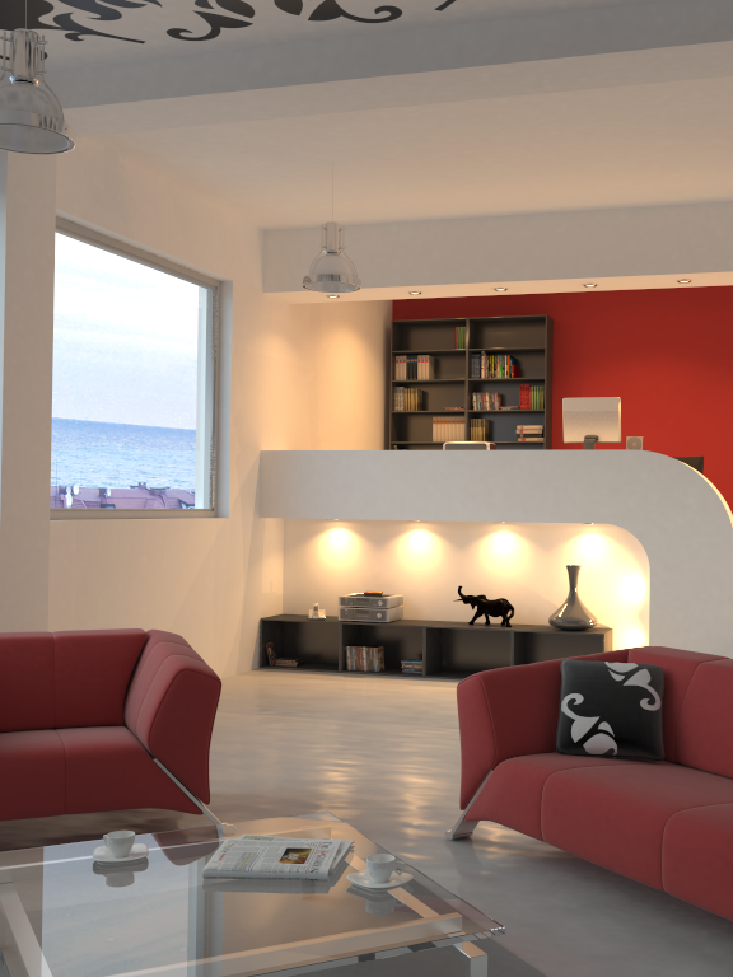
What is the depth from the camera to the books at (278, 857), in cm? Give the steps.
Opposite edges: (212, 854), (343, 857)
True size across the line of sight ≈ 37.0 cm
Apparent size = √((343 - 212)² + (857 - 854)²) = 131 px
Focal length ≈ 1130 px
Depth = focal length · true size / apparent size = 1130 · 37.0 / 131 = 319.2 cm
